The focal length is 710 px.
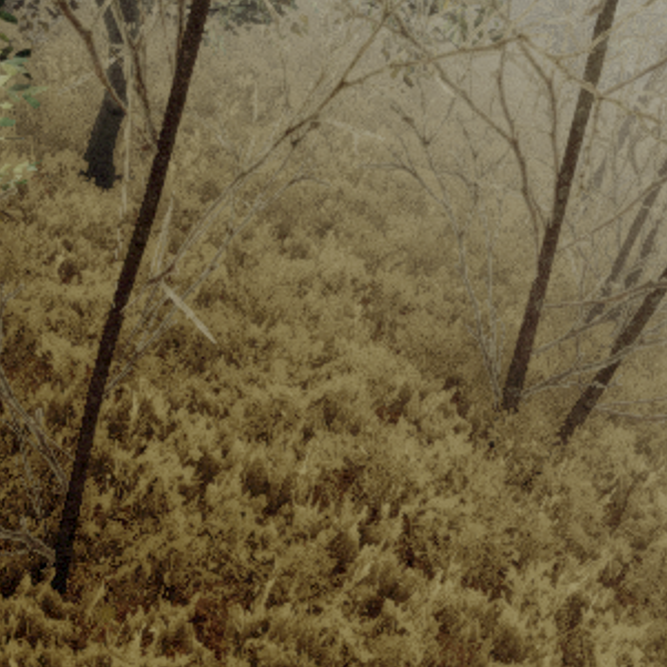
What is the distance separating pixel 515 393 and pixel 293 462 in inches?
82.2

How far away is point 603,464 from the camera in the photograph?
6277mm

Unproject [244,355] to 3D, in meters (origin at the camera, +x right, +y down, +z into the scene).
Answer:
(-0.74, 0.16, 6.23)

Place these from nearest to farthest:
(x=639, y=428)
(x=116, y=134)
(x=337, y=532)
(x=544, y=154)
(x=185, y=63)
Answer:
(x=185, y=63), (x=337, y=532), (x=639, y=428), (x=116, y=134), (x=544, y=154)

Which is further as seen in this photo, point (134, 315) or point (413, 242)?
point (413, 242)

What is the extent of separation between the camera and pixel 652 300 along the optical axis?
5.32 m

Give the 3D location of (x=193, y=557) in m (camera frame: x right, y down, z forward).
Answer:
(-0.80, 1.29, 4.47)

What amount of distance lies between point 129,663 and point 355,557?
1.62 metres

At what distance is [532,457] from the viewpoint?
631cm

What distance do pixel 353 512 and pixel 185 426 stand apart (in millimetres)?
1404

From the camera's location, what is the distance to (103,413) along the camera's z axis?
5.37 metres

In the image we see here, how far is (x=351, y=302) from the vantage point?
24.2 feet

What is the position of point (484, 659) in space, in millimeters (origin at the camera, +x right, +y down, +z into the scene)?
(971, 2023, 4671)

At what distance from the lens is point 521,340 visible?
5.79 meters

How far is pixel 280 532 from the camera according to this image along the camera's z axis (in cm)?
514

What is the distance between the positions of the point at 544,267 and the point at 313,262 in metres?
2.93

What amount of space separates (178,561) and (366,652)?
1.26 meters

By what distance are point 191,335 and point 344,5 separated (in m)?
3.33

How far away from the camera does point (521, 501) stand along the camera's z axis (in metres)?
5.54

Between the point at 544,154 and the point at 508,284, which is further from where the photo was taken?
the point at 544,154

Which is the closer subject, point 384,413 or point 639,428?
point 384,413

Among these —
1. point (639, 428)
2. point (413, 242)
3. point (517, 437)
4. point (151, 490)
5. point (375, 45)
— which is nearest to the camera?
point (151, 490)

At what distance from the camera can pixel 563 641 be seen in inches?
203
